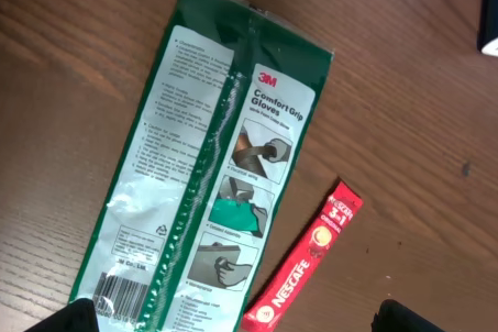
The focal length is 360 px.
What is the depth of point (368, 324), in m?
0.35
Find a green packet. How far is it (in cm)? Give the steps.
Location: (238, 76)
Endpoints: (121, 161), (274, 215)
Apparent size = √((274 - 121)² + (215 - 161)²) = 162 px
True size ≈ 12.9 cm
Distance from the camera = focal length × true size / apparent size = 360 × 12.9 / 162 = 28.7 cm
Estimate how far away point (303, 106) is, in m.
0.30
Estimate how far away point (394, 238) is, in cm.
35.2
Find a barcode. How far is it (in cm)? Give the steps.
Location: (121, 292)
Endpoints: (95, 291), (140, 305)
Apparent size = √((140 - 95)² + (305 - 291)²) = 47 px
True size ≈ 3.5 cm
Distance from the camera = focal length × true size / apparent size = 360 × 3.5 / 47 = 26.8 cm
